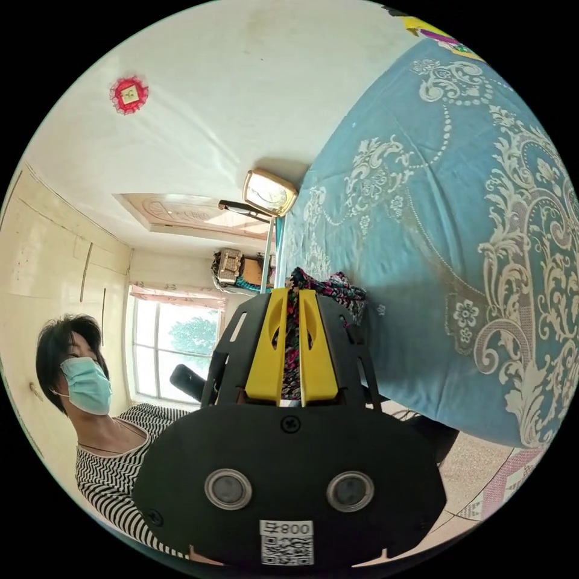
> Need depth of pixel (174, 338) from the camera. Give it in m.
2.87
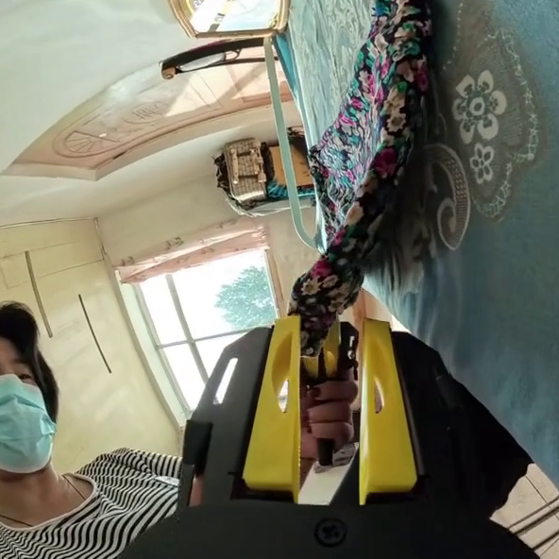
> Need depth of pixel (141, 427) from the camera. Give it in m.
2.94
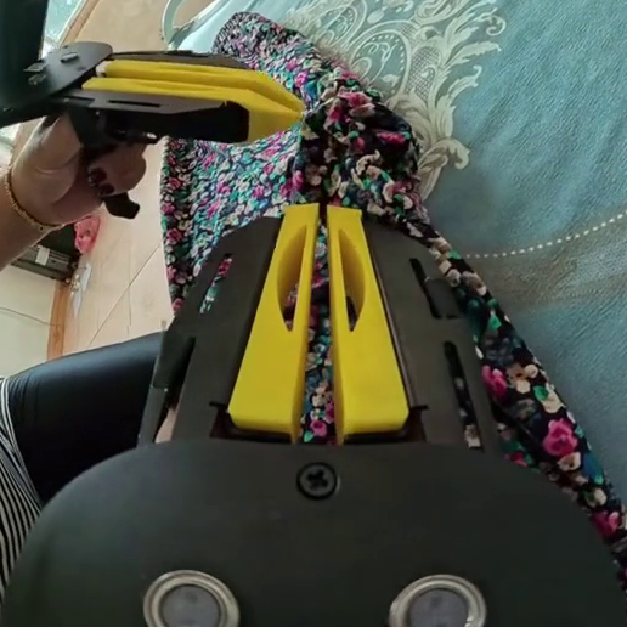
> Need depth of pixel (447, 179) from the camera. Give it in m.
0.16
